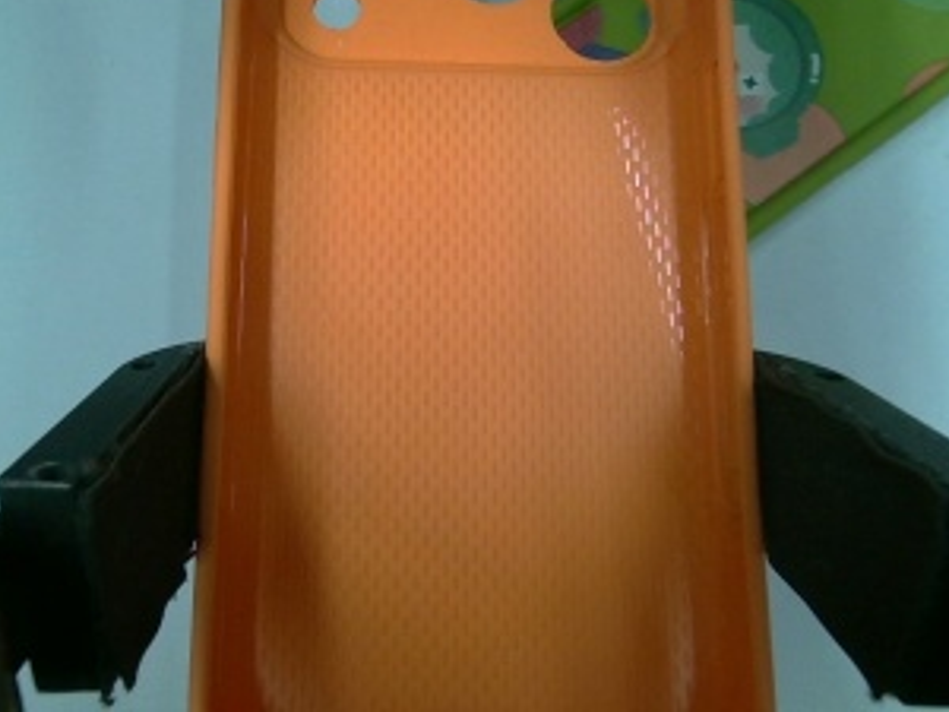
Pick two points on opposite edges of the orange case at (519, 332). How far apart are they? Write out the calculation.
Real span ~ 6.4 cm
Edges: (210, 332), (748, 332)
Span in the image = 748 - 210 = 538 px
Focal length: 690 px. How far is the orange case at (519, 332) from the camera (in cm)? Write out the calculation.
Distance = focal length * real span / span in the image = 690 * 6.4 / 538 = 8.2 cm
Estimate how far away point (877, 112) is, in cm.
16.2
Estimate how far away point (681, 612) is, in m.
0.083
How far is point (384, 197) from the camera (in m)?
0.093
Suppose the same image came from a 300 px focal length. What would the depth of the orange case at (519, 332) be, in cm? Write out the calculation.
Distance = focal length * real span / span in the image = 300 * 6.4 / 538 = 3.6 cm
